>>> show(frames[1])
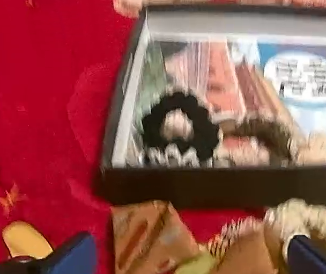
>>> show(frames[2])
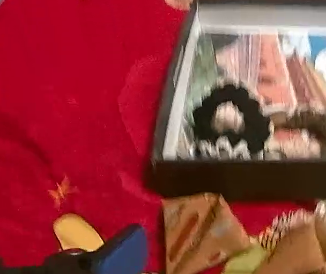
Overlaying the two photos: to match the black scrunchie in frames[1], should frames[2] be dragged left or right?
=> Left.
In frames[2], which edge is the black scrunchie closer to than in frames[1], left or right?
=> Right.
